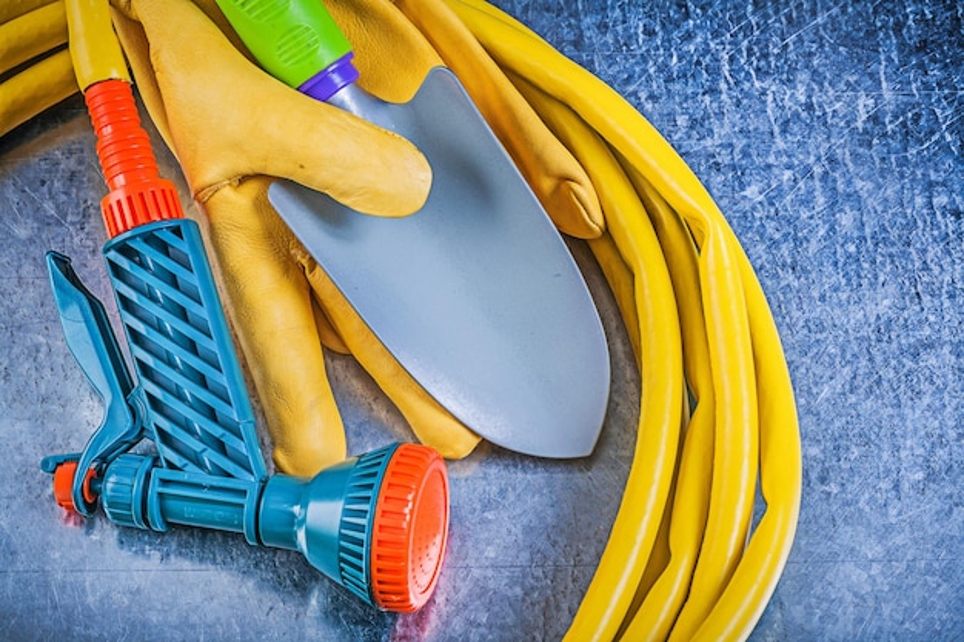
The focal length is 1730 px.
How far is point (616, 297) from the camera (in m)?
0.588
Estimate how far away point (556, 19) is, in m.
0.620
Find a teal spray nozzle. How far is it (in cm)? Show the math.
Location: (213, 404)
Endpoints: (88, 90), (402, 611)
Apparent span = √((402 − 88)² + (611 − 90)²) = 608 px
Real span ≈ 19.3 cm
Depth = focal length × real span / apparent span = 1730 × 19.3 / 608 = 54.9 cm
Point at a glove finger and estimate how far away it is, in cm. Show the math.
Location: (274, 328)
Endpoints: (234, 190), (317, 470)
Apparent span = √((317 − 234)² + (470 − 190)²) = 292 px
Real span ≈ 9.6 cm
Depth = focal length × real span / apparent span = 1730 × 9.6 / 292 = 56.9 cm
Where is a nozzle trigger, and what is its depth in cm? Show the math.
Location: (99, 374)
Endpoints: (62, 254), (93, 510)
Apparent span = √((93 − 62)² + (510 − 254)²) = 258 px
Real span ≈ 8.4 cm
Depth = focal length × real span / apparent span = 1730 × 8.4 / 258 = 56.3 cm
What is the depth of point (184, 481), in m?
0.546
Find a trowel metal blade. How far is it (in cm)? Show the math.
Location: (468, 282)
Endpoints: (342, 91), (582, 454)
Apparent span = √((582 − 342)² + (454 − 91)²) = 435 px
Real span ≈ 14.5 cm
Depth = focal length × real span / apparent span = 1730 × 14.5 / 435 = 57.7 cm
